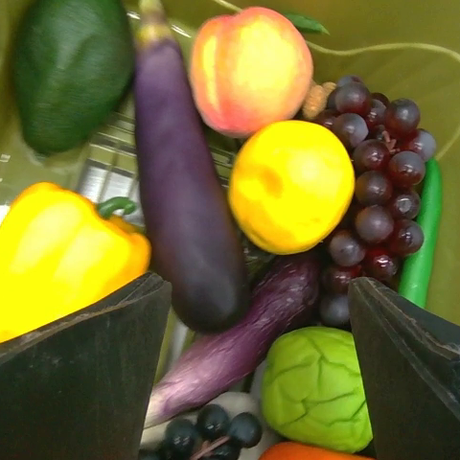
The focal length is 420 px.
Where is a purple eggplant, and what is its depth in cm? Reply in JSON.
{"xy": [197, 259], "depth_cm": 22.4}
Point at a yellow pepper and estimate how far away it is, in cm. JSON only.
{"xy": [65, 253], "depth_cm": 18.8}
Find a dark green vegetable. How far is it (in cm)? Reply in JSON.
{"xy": [418, 264], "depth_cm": 23.8}
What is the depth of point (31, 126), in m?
0.214
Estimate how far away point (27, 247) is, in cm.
18.3
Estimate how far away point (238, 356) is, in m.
0.238
